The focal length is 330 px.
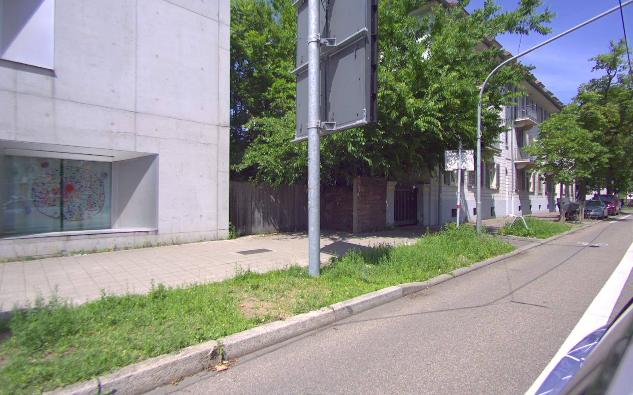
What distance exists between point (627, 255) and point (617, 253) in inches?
12.4

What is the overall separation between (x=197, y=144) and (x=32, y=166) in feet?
13.1

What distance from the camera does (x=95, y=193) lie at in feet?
28.7

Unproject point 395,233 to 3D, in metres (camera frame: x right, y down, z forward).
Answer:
(3.16, 1.48, 12.50)

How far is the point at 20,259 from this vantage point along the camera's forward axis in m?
7.30

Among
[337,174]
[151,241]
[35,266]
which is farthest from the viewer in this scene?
[337,174]

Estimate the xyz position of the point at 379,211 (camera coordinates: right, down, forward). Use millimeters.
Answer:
(2796, 690, 13507)

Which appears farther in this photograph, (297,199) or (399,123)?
(297,199)

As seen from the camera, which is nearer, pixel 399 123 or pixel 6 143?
pixel 6 143

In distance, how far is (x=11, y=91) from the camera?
23.7 feet

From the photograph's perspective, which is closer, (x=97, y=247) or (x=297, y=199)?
(x=97, y=247)

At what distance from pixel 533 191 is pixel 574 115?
12.9 metres

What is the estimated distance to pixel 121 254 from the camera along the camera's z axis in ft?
25.9

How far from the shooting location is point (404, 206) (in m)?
17.6

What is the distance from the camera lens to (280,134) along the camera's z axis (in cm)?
978

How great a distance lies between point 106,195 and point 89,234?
1.21 meters

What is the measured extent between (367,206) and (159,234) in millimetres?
7515

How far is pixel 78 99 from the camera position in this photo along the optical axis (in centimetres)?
805

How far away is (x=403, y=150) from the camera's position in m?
11.7

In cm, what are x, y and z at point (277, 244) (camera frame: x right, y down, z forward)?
(-102, 144, 962)

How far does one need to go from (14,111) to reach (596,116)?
28814mm

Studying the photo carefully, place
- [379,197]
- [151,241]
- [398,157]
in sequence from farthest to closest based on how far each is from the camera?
[379,197] > [398,157] > [151,241]

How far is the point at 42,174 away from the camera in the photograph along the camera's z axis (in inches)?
316
